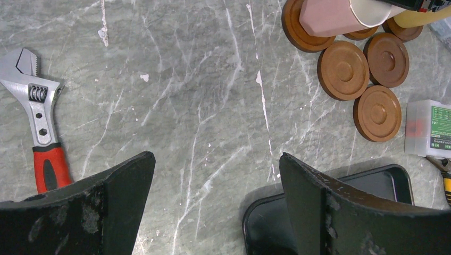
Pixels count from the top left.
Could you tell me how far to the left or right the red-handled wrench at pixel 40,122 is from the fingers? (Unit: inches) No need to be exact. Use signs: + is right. -9
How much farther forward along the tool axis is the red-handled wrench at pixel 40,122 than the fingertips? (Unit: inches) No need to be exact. 4
